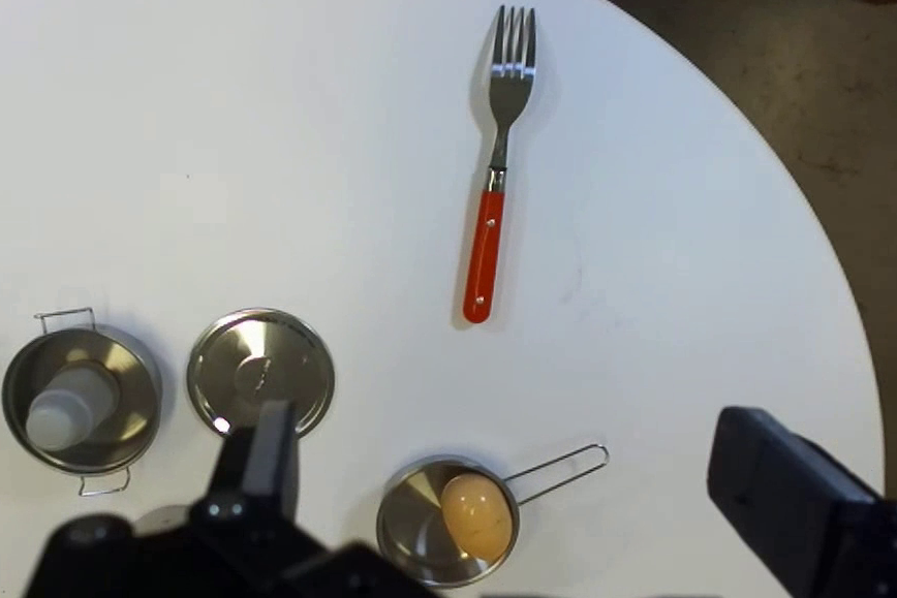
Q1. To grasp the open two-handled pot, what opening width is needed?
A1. The width across the open two-handled pot works out to 10.0 cm.

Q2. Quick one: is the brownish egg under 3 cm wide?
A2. No

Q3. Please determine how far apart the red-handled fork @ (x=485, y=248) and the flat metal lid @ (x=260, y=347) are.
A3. The red-handled fork and the flat metal lid sit about 16.0 cm from each other.

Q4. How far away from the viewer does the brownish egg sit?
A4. From the viewpoint of this photo, the brownish egg is 49.8 cm away.

